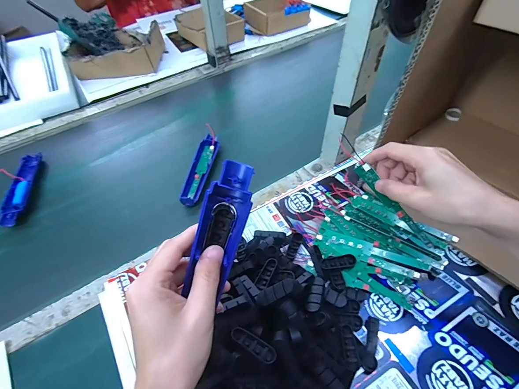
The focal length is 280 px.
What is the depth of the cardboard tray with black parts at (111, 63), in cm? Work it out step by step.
Edges: (68, 66), (165, 44)
Physical size ≈ 26.8 cm
Size in pixels = √((165 - 68)² + (66 - 44)²) = 99 px
Distance from the camera = focal length × physical size / size in pixels = 280 × 26.8 / 99 = 75.8 cm
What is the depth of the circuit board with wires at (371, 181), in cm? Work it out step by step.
Edges: (339, 137), (428, 247)
Physical size ≈ 18.1 cm
Size in pixels = √((428 - 339)² + (247 - 137)²) = 141 px
Distance from the camera = focal length × physical size / size in pixels = 280 × 18.1 / 141 = 35.9 cm
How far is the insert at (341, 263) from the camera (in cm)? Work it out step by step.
Edges: (321, 265), (356, 260)
Physical size ≈ 4.9 cm
Size in pixels = √((356 - 321)² + (265 - 260)²) = 35 px
Distance from the camera = focal length × physical size / size in pixels = 280 × 4.9 / 35 = 39.2 cm
